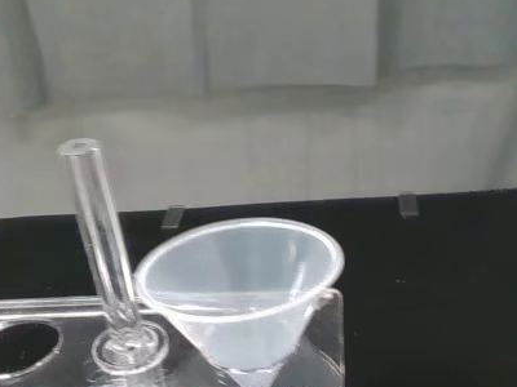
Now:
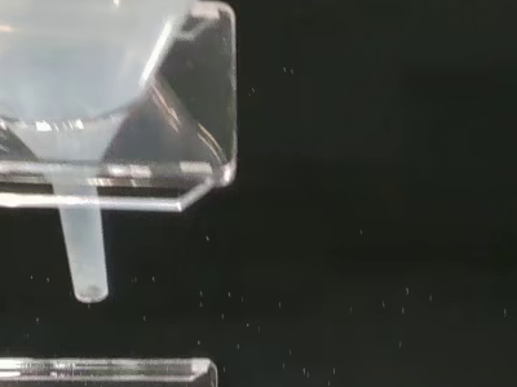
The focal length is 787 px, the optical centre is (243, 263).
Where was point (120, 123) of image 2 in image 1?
[281, 366]
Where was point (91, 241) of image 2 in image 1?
out of view
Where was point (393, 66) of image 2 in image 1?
[485, 273]
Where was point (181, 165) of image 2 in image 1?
out of view
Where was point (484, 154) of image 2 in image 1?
out of view
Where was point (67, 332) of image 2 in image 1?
out of view
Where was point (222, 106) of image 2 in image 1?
[336, 353]
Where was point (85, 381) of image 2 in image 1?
out of view
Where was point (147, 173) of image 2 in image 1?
out of view
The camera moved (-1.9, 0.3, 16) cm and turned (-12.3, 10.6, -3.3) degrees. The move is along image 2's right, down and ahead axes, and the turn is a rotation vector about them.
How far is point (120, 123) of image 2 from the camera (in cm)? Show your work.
Same point in image 1: (281, 366)
Lens distortion: small
With the camera's turn undone = (281, 366) rotated by (12.3, -10.6, 3.3) degrees = (133, 194)
Shift in y = 194 - 123 = 71 px
Pixels from centre = 194 - 263 = -69 px
Depth = (focal length * move down - pixels from centre * move ahead) / shift = (787 * 0.3 - (-69) * 16) / 71 = (236.1 - (-1104)) / 71 = 1340.1 / 71 = 18.9 cm
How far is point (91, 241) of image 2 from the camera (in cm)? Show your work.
Same point in image 1: out of view, so can't triangulate
Depth: about 21.9 cm
